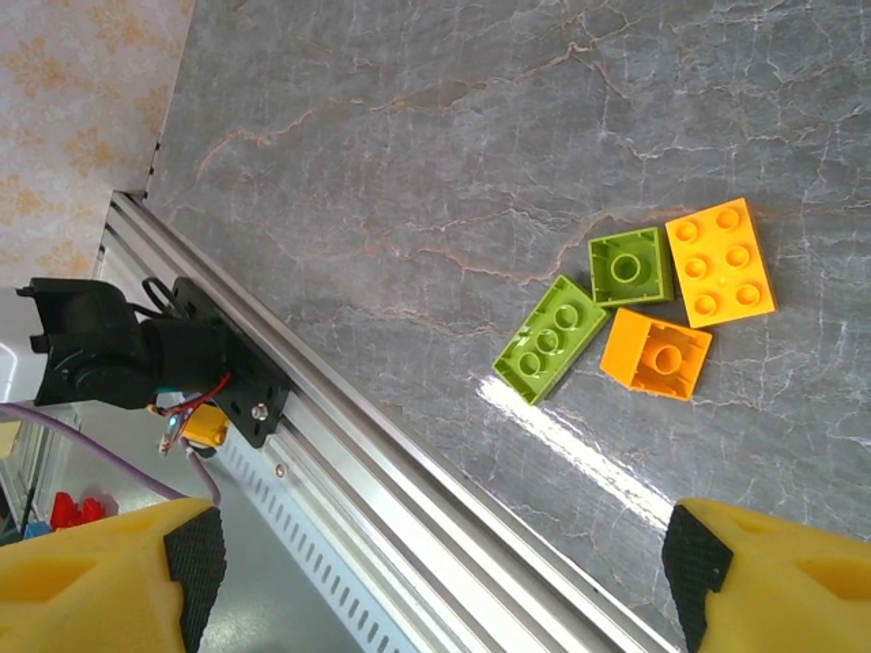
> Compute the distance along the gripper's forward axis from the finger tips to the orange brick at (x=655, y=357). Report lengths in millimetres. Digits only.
132
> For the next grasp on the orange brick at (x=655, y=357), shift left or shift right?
right
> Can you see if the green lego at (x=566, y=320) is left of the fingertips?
no
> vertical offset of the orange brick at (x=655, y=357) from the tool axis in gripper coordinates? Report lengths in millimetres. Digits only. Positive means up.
-42
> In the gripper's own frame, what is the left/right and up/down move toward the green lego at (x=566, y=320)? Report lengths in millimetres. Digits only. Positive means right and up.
(64, -45)
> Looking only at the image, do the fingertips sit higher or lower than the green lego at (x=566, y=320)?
lower
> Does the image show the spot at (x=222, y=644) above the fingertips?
no
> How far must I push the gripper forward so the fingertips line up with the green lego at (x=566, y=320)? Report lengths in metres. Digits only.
0.175
